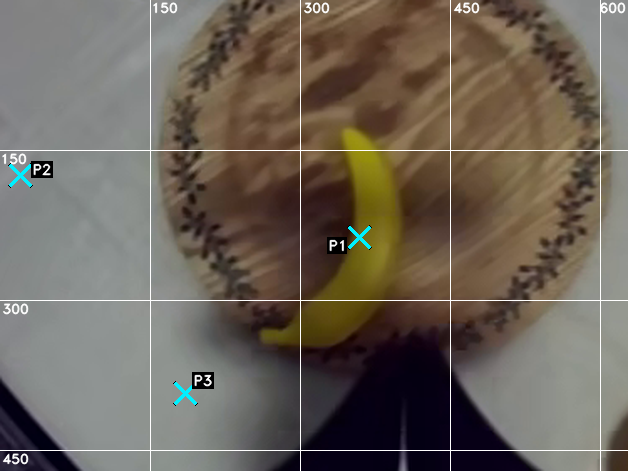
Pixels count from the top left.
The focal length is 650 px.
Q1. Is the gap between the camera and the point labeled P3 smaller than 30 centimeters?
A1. No.

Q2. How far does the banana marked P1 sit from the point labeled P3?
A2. ~15.7 centimeters

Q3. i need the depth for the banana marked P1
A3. About 38.1 centimeters.

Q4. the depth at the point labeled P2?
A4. I'd estimate 44.7 centimeters.

